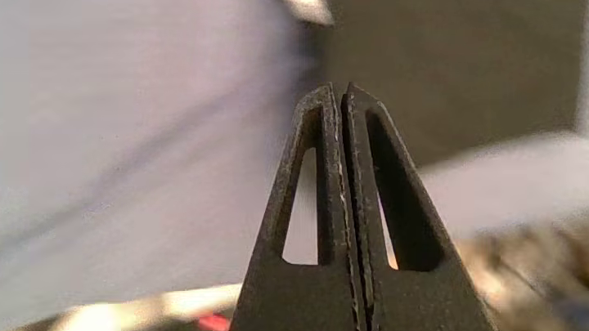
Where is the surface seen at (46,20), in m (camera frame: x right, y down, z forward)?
(-0.130, -0.076, 0.271)

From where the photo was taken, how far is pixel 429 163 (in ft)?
1.345

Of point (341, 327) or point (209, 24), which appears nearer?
point (341, 327)

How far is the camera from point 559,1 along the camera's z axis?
45.4cm

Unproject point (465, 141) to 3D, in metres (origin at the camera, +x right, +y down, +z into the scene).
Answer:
(0.137, -0.020, 0.429)

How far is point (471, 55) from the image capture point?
413mm

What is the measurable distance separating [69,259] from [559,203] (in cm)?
45.5

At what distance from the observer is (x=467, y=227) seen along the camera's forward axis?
470mm

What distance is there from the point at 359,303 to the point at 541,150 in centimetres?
47.7

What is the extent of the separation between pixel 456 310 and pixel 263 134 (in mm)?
280

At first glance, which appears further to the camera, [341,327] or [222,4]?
[222,4]

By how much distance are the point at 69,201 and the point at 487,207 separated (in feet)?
1.138

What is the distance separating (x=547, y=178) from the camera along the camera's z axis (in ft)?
1.690

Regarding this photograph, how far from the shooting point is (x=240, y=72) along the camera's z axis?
33.4 cm

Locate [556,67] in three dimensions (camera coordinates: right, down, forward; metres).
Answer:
(0.234, -0.088, 0.469)

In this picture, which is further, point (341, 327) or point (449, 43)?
point (449, 43)

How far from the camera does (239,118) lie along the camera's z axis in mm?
339

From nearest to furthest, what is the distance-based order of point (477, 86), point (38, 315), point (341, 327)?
point (341, 327) < point (38, 315) < point (477, 86)

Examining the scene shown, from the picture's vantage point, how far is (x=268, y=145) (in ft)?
1.160

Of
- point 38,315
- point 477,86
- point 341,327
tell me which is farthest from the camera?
point 477,86

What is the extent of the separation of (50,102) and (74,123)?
1.7 centimetres

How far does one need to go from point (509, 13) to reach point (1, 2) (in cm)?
36.5

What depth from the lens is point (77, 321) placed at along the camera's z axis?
0.310 meters
